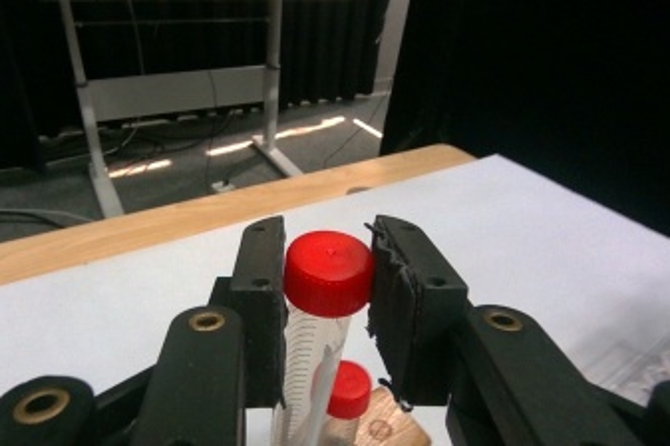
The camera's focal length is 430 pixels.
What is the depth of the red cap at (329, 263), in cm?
10.0
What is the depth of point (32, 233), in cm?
144.6
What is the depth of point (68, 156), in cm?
188.8
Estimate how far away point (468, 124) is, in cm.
145.0
